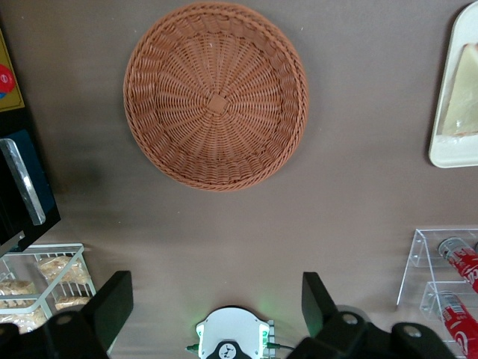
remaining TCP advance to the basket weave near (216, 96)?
35 cm.
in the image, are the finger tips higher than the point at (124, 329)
Yes.
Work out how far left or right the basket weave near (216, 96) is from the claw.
3 cm left.
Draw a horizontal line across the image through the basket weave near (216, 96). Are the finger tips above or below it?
Below.
